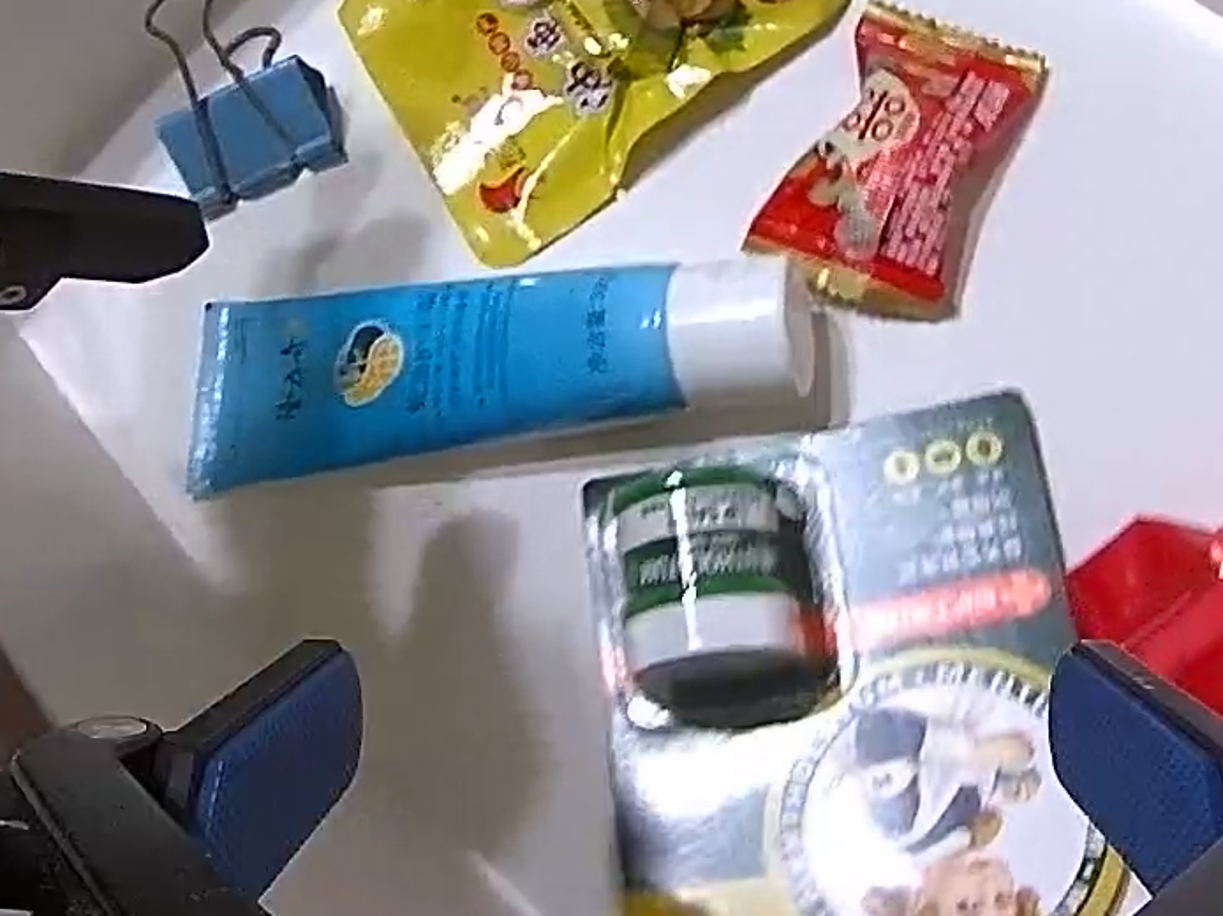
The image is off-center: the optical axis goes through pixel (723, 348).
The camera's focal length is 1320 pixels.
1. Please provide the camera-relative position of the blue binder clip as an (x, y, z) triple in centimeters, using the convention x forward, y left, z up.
(30.4, 11.0, 5.0)
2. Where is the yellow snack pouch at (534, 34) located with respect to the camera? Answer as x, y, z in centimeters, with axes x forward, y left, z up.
(29.5, 3.7, 7.1)
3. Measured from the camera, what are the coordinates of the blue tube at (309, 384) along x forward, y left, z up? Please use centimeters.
(27.7, 8.4, -0.9)
